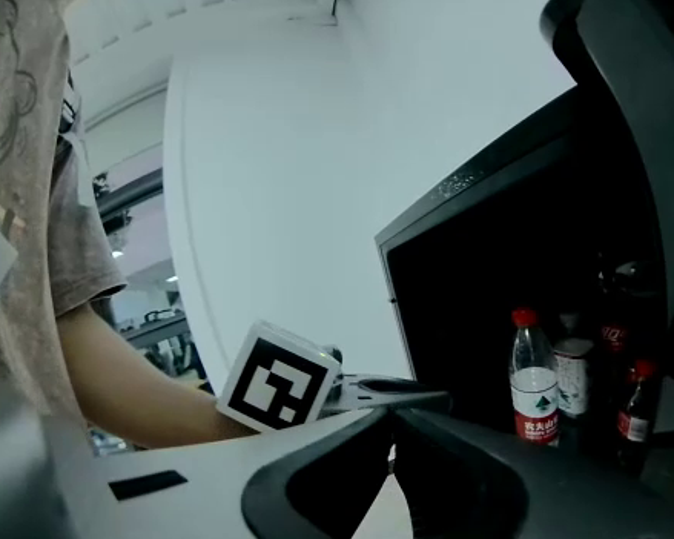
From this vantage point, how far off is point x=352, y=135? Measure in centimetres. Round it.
108 cm.

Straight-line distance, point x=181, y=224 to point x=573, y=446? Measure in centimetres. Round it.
140 cm.

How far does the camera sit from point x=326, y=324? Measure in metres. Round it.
0.99 m.

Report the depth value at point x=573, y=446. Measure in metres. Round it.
0.19 m.

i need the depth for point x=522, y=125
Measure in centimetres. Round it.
10 cm.

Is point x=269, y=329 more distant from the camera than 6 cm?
Yes.

